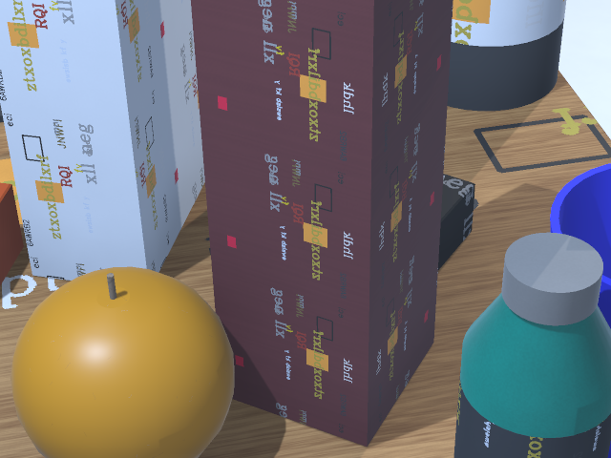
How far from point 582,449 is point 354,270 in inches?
3.93

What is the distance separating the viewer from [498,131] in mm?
684

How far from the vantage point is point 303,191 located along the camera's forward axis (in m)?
0.442

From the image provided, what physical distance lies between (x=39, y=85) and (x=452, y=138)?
0.242 m

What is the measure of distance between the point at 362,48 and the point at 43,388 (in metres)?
0.165

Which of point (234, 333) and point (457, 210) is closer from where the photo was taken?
point (234, 333)

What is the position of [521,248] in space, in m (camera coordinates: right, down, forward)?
(0.068, 0.006, 0.400)

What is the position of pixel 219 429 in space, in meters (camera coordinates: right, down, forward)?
(-0.032, 0.075, 0.477)

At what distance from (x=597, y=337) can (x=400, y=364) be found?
0.418ft

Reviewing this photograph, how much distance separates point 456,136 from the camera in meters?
0.680

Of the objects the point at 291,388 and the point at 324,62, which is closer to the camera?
the point at 324,62

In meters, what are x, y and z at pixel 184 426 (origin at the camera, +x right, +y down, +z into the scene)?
(-0.043, 0.070, 0.452)

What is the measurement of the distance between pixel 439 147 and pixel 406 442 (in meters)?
0.117

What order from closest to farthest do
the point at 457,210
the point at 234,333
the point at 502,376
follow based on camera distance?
the point at 502,376 → the point at 234,333 → the point at 457,210

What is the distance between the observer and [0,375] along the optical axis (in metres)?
0.539

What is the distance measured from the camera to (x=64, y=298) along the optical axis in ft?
1.523

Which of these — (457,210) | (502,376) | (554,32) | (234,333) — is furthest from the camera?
(554,32)

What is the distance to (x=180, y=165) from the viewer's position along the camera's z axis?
0.605m

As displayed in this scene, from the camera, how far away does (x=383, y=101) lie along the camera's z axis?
416mm

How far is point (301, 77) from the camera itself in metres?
0.415

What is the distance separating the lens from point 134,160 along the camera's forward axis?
1.766 feet

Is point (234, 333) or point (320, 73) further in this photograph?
point (234, 333)

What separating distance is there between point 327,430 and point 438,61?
0.504 feet
